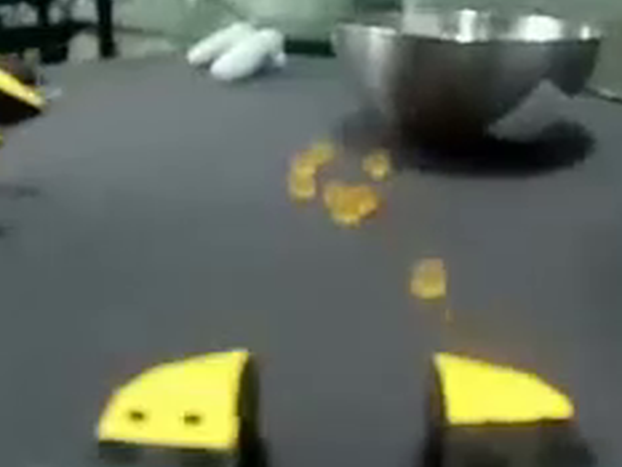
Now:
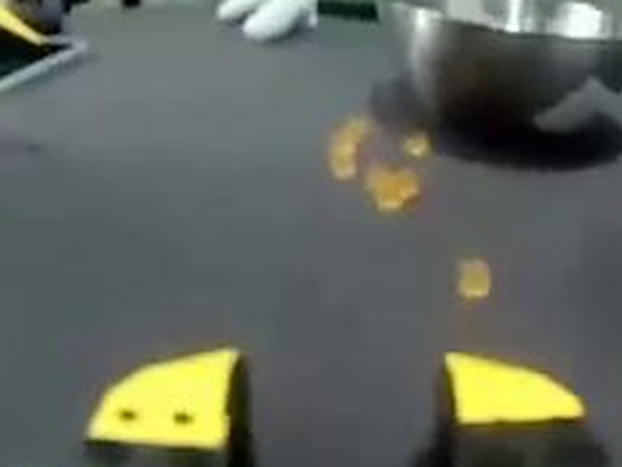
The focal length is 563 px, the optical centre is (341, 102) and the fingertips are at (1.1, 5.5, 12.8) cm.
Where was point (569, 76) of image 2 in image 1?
[522, 81]
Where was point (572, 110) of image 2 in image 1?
[529, 117]
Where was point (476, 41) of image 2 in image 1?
[429, 53]
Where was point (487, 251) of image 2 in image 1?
[446, 254]
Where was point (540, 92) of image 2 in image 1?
[495, 100]
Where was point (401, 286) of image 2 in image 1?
[371, 295]
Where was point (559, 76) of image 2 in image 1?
[512, 82]
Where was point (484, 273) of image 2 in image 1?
[439, 273]
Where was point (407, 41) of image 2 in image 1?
[363, 60]
